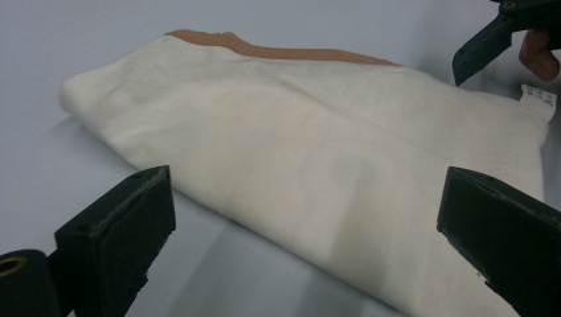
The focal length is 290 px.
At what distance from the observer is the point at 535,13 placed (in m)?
0.167

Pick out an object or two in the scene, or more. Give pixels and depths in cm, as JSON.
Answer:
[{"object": "cloth", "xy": [311, 151], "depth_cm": 15.1}]

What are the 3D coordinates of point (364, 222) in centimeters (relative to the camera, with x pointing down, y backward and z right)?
(2.9, -12.9, 3.8)

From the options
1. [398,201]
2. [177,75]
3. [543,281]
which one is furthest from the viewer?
[177,75]

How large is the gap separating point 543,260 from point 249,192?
10.0cm

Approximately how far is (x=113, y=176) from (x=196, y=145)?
0.138 feet

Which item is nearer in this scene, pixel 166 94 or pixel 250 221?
pixel 250 221

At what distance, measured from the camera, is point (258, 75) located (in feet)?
0.579

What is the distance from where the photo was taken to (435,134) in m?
0.163

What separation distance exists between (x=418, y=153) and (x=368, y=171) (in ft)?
0.107

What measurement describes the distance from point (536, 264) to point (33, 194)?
0.179m

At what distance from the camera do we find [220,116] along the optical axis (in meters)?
0.156

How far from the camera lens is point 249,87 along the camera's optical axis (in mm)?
171

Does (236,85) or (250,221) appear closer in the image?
(250,221)

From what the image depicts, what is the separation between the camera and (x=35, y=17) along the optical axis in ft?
0.683

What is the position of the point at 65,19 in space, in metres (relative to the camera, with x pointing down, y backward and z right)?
(-0.104, -0.211, -0.160)

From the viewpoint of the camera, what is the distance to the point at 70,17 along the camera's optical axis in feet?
0.698

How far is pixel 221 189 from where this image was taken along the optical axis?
13.0cm
